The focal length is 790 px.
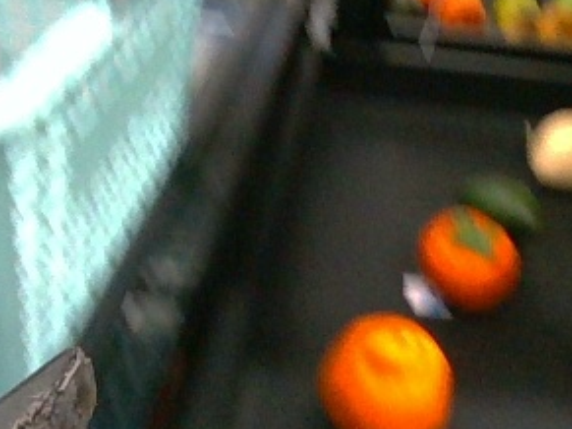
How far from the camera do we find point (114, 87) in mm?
378

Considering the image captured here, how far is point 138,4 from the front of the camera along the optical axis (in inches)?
14.79

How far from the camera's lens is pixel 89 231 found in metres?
0.394

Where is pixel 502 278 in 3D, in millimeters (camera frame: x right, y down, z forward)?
(192, 57, 686)

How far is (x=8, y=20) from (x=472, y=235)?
1.365 ft

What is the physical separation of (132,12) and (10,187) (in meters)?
0.127

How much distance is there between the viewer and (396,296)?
0.725 m

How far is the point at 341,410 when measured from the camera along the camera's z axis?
21.72 inches

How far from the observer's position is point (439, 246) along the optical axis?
2.308ft

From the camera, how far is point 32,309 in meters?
0.330

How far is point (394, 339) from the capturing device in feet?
1.811

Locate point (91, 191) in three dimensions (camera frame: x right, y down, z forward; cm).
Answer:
(-9.2, -1.1, 38.1)

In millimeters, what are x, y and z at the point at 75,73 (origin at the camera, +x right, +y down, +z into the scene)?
(-78, -52, 297)

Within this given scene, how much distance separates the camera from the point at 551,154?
2.898 feet
